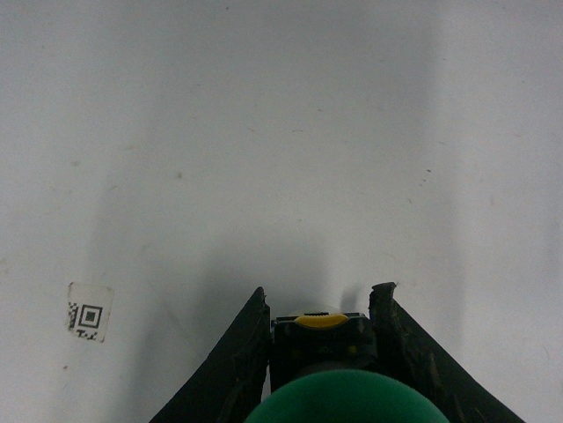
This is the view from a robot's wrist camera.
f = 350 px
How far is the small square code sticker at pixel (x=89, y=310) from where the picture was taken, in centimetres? 12.5cm
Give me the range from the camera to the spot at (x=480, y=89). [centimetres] 13.9cm
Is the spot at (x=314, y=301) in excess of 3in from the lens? Yes
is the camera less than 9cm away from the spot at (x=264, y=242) No
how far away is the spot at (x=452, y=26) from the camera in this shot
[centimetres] 14.4cm
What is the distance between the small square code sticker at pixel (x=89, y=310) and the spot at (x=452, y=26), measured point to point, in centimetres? 17.8cm
